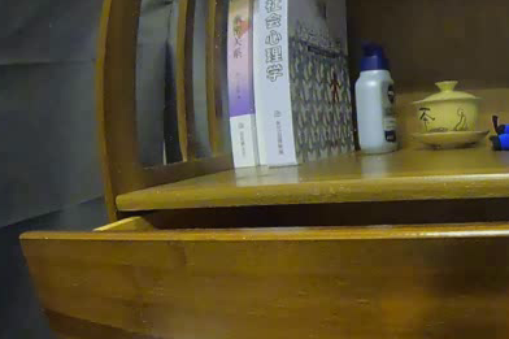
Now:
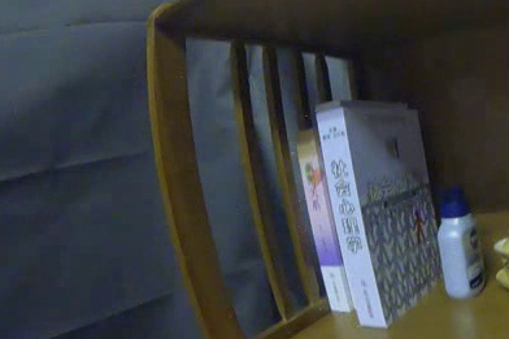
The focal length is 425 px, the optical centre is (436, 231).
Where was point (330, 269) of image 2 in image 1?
[240, 119]
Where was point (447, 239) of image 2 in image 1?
[365, 88]
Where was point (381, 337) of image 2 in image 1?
[287, 170]
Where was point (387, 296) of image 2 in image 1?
[300, 133]
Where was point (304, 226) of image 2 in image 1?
[222, 76]
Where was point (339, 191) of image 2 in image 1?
[268, 24]
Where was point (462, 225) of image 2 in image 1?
[381, 77]
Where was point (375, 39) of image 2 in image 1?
out of view
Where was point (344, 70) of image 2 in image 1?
out of view
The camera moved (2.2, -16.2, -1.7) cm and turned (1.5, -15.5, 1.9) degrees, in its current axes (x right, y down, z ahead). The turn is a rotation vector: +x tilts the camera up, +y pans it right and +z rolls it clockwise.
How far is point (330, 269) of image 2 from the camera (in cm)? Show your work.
Same point in image 1: (240, 119)
Lens distortion: too large to triangulate
Depth: about 45.3 cm
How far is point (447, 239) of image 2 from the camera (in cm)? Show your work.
Same point in image 1: (365, 88)
Lens distortion: too large to triangulate
Depth: about 43.2 cm
